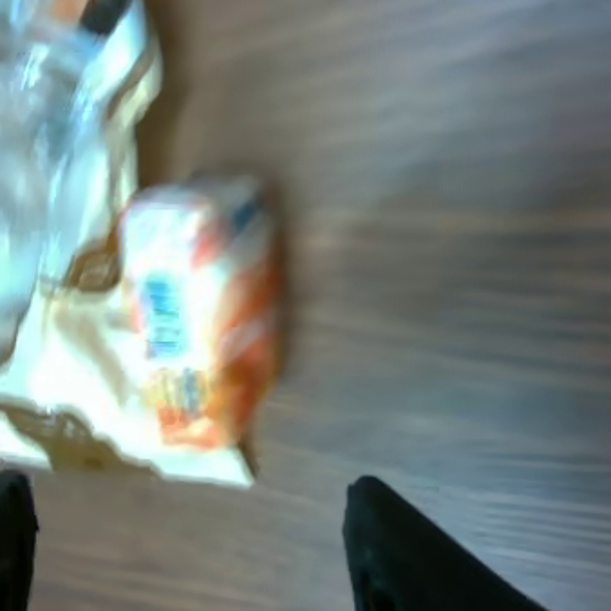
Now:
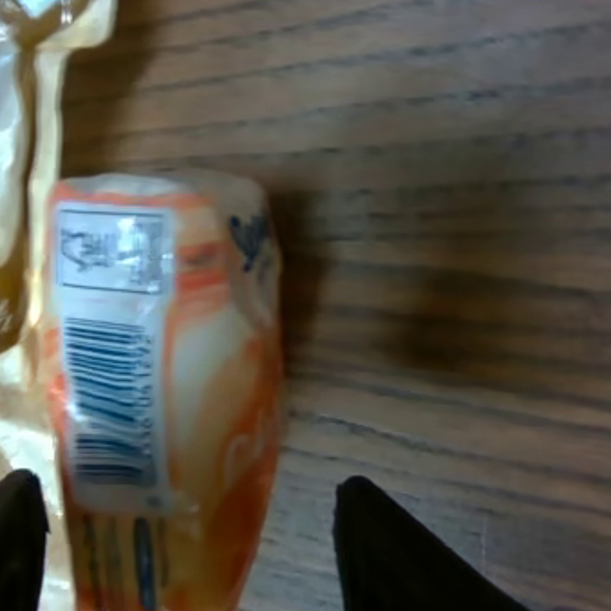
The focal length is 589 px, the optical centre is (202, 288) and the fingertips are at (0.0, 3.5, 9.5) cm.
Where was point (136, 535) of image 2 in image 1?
[185, 380]
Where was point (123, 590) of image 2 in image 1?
[184, 408]
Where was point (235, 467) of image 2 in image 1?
[235, 344]
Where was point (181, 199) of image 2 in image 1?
[193, 203]
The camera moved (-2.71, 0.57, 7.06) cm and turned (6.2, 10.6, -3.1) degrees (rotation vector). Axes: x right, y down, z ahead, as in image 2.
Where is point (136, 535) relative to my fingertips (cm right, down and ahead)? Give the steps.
Match in image 1: (185, 380)
Lens distortion: small
Corrected for the turn = (185, 380) rotated by (-6.2, -10.6, 3.1) degrees = (65, 446)
Parallax in y = 446 − 535 = -89 px
Pixels from centre = 446 − 288 = 158 px
Depth = (focal length × move down − pixels from centre × move ahead) ÷ parallax = (589 × 0.57 − 158 × 7.06) ÷ (-89) = (335.73 − 1115.48) ÷ (-89) = -779.75 ÷ (-89) = 8.8 cm
Right of the camera = (x − centre x) × depth ÷ focal length = (136 − 202) × 8.8 ÷ 589 = -1.0 cm
Down from the camera = (y − centre y) × depth ÷ focal length = (535 − 288) × 8.8 ÷ 589 = 3.7 cm
Offset = (right, down, depth) − fingertips = (-1.0, 3.7, 8.8) − (0.0, 3.5, 9.5) = (-1.0, 0.2, -0.7) cm
Would closing now pinch that exact spot? yes
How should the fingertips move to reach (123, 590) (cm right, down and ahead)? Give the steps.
Match in image 1: (184, 408)
Lens distortion: small
Corrected for the turn = (184, 408) rotated by (-6.2, -10.6, 3.1) degrees = (62, 476)
Parallax in y = 476 − 590 = -114 px
Pixels from centre = 476 − 288 = 188 px
Depth = (focal length × move down − pixels from centre × move ahead) ÷ parallax = (589 × 0.57 − 188 × 7.06) ÷ (-114) = (335.73 − 1327.28) ÷ (-114) = -991.55 ÷ (-114) = 8.7 cm
Right of the camera = (x − centre x) × depth ÷ focal length = (123 − 202) × 8.7 ÷ 589 = -1.2 cm
Down from the camera = (y − centre y) × depth ÷ focal length = (590 − 288) × 8.7 ÷ 589 = 4.5 cm
Offset = (right, down, depth) − fingertips = (-1.2, 4.5, 8.7) − (0.0, 3.5, 9.5) = (-1.2, 1.0, -0.8) cm
Would closing now pinch that exact spot? yes
